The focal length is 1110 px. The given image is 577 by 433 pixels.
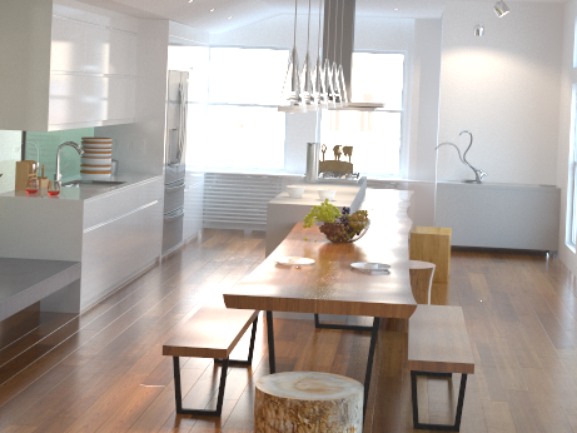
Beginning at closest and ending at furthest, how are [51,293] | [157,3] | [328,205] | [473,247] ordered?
[328,205], [51,293], [157,3], [473,247]

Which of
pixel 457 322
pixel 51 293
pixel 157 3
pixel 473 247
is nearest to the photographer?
pixel 457 322

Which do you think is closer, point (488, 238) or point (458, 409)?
point (458, 409)

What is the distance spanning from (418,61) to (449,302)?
4.31 m

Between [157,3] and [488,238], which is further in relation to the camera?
[488,238]

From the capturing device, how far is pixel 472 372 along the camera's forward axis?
5.35 metres

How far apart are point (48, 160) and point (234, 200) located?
3923 mm

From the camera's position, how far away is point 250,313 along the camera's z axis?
6341 mm

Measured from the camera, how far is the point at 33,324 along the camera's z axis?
7.65 m

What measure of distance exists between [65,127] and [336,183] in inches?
104

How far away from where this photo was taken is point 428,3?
33.7ft

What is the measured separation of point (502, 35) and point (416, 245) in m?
3.28

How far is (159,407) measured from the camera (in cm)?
583

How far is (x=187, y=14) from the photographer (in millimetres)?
10239

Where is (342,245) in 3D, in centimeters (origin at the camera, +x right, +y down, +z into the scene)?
(33, 18, 689)

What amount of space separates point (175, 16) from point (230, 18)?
4.75 ft

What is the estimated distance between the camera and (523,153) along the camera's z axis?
1207 cm

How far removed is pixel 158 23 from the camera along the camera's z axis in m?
10.3

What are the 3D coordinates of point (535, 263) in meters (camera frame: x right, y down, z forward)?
(2.50, 0.47, 11.25)

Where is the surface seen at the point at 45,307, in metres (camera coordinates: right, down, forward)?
(-1.73, 0.64, 8.10)

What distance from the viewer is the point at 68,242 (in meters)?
8.03

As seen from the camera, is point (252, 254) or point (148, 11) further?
point (252, 254)

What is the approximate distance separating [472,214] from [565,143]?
1230 millimetres
